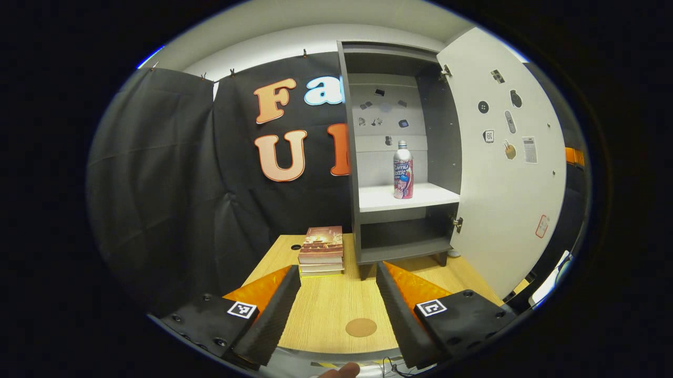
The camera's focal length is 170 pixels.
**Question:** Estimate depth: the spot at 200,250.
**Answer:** approximately 65.5 centimeters

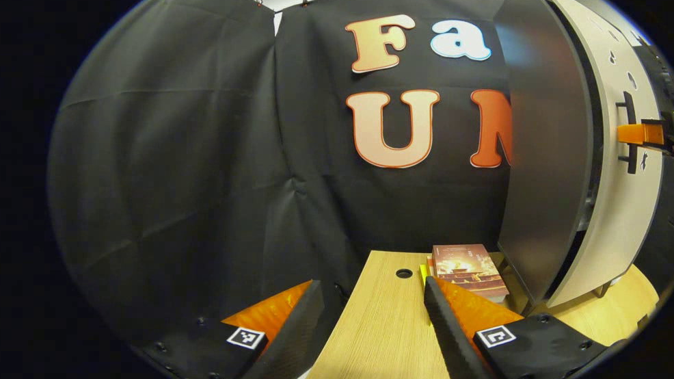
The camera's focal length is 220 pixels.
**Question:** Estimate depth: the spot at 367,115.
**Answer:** approximately 75.2 centimeters

